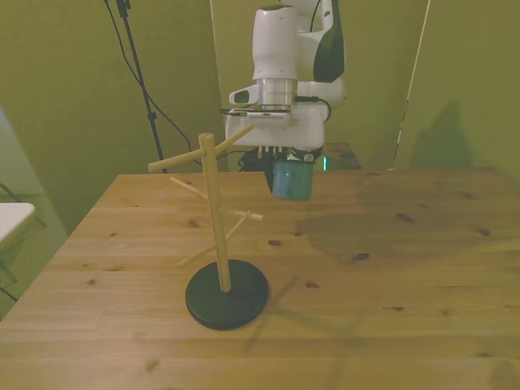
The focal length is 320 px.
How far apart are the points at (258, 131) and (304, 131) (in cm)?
9.1
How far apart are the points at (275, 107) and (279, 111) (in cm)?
1.0
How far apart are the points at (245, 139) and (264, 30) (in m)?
0.200
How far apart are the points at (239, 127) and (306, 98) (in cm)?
14.5
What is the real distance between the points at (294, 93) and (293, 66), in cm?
5.0
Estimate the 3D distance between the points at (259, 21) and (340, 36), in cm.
17.1
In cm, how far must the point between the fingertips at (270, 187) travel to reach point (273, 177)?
2.7
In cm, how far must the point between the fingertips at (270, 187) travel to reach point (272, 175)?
3.0
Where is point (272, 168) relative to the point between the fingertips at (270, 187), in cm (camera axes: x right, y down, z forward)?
0.3, -3.8, -2.2
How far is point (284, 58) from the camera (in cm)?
57.7
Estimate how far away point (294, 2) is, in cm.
75.1
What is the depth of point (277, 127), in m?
0.626
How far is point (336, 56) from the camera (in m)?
0.623
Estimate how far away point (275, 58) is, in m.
0.574
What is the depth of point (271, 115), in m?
0.625
